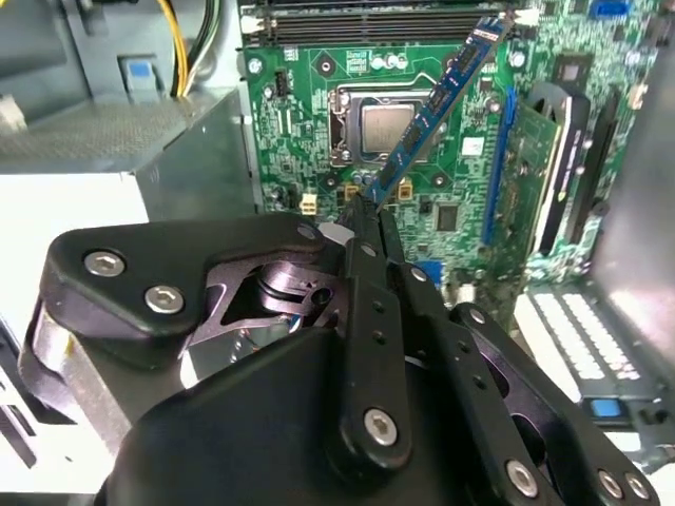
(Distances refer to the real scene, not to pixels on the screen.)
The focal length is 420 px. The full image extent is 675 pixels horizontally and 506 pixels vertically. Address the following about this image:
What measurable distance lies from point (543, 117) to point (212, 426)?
21.5 centimetres

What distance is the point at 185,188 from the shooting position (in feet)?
0.605

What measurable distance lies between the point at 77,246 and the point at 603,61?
0.288 meters

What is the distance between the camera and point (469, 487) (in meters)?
0.069

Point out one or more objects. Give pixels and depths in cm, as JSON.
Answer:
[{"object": "ram", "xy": [442, 104], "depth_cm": 17.0}, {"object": "processor socket", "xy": [386, 127], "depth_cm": 26.4}]

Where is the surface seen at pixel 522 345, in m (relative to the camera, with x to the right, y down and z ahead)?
(0.123, 0.063, 0.275)

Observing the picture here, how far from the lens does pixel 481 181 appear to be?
28.7 cm

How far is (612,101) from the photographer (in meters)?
0.248

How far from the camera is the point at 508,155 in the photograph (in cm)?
25.1

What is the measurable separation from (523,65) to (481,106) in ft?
0.105

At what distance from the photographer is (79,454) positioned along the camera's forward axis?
0.684 ft

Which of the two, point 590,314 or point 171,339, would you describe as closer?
point 171,339

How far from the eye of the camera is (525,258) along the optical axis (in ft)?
0.774

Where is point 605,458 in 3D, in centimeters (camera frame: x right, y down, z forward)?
(5.6, 4.4, 8.6)

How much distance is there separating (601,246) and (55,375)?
1.104 feet

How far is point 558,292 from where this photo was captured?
32.2 cm

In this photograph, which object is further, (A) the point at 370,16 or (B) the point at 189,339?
(A) the point at 370,16

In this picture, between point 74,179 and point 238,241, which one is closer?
point 238,241
